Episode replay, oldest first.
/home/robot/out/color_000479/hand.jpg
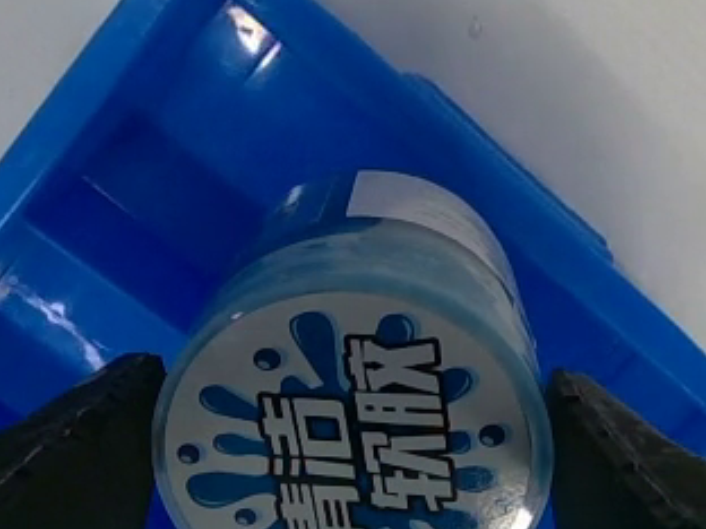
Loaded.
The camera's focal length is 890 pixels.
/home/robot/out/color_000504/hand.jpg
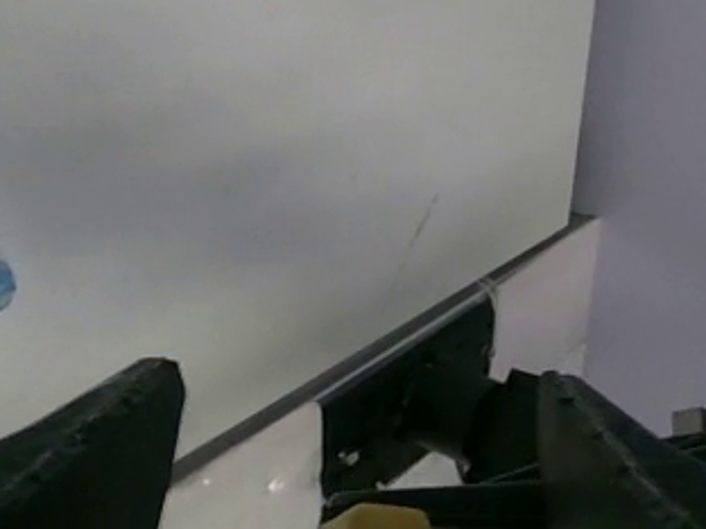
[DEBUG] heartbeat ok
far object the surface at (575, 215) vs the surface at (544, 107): surface at (575, 215)
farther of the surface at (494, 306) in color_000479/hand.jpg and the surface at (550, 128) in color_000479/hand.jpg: surface at (550, 128) in color_000479/hand.jpg
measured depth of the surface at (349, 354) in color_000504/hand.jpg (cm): 56.9
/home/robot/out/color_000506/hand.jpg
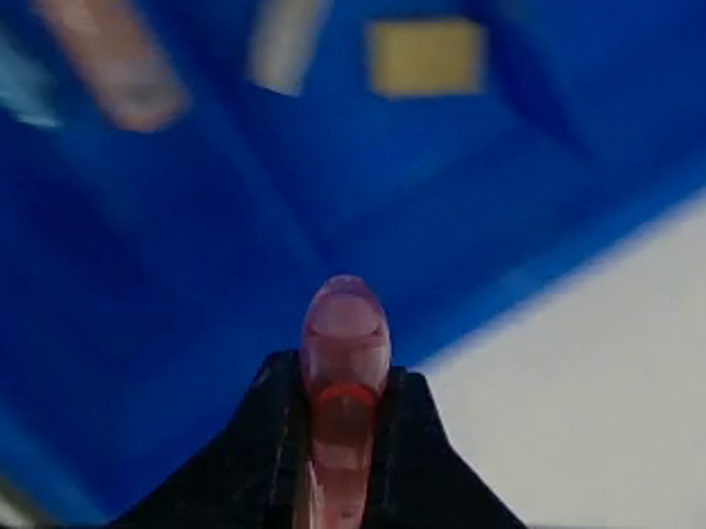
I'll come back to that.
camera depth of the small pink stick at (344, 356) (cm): 12.2
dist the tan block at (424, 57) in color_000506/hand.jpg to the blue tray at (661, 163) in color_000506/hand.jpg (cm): 7.9
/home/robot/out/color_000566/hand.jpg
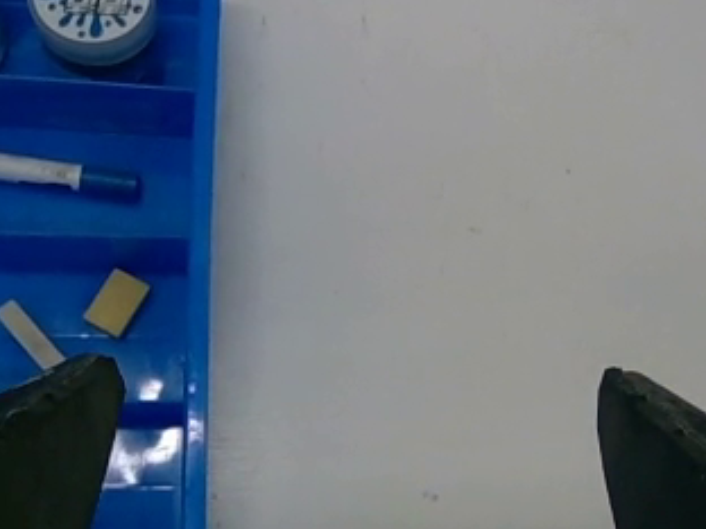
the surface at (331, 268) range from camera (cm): 51.8
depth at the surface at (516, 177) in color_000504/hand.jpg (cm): 68.4
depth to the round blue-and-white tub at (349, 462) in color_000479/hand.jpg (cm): 13.8
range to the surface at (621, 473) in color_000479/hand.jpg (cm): 9.6
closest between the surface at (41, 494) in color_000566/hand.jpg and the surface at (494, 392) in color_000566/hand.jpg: surface at (41, 494) in color_000566/hand.jpg
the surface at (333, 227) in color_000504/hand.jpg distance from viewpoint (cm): 51.9
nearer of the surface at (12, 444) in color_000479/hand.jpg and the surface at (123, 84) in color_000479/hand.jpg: surface at (12, 444) in color_000479/hand.jpg
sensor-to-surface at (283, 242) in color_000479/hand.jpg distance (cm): 14.8
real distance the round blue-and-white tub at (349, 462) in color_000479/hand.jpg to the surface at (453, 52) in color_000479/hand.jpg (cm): 18.1
